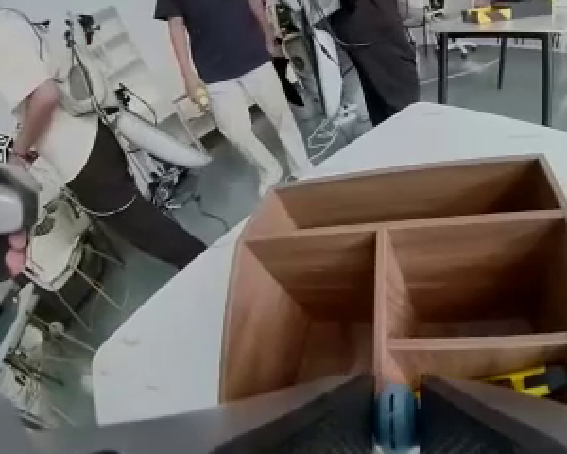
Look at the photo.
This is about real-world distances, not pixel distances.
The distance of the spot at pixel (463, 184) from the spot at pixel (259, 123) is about 357 centimetres.
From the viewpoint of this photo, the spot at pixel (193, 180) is 307 centimetres away.
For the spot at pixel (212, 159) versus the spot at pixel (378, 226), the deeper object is the spot at pixel (212, 159).
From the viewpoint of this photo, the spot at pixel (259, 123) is 349 centimetres away.
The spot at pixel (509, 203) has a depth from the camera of 15 centimetres.
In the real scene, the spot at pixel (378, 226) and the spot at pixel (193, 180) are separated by 312 centimetres, point to point.
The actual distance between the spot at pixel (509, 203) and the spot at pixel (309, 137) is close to 253 centimetres.
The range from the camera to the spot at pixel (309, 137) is 255 centimetres.
